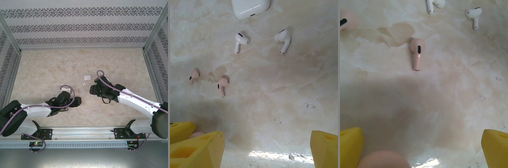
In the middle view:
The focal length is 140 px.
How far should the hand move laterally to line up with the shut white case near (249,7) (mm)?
left: 25mm
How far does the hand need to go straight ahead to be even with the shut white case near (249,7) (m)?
around 0.163m
